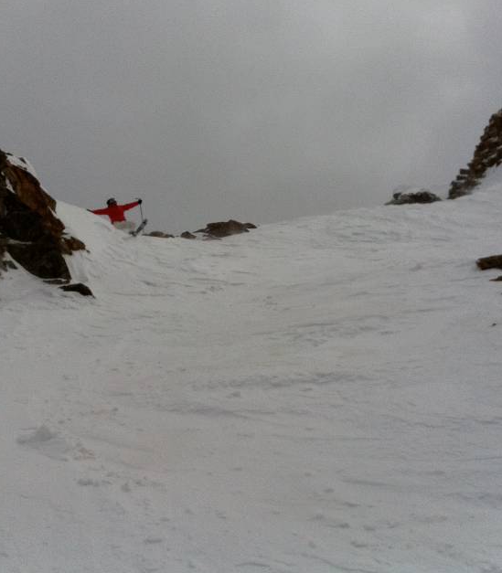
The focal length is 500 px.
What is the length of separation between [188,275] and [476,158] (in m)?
25.1

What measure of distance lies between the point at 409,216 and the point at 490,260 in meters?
8.51

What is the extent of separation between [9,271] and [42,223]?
1401 mm

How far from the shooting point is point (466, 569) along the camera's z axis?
10.4 ft

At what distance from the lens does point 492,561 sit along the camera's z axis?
3.24 metres

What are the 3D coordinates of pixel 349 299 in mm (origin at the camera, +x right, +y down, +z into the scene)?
(1921, 254, 9926)

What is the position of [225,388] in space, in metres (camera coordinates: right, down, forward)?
(-0.34, 1.36, 6.65)

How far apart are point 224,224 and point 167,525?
16965mm

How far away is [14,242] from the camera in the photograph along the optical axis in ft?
36.3

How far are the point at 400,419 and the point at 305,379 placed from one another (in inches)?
61.3

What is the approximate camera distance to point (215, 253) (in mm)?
15206

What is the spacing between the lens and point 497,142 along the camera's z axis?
31.1 meters

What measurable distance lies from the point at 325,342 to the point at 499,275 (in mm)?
4117

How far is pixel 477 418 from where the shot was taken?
5163 millimetres

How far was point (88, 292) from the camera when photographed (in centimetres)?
1087

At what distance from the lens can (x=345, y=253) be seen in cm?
1497

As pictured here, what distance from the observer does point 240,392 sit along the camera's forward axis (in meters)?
6.47

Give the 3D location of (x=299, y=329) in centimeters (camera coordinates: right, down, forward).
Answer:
(83, 74, 872)
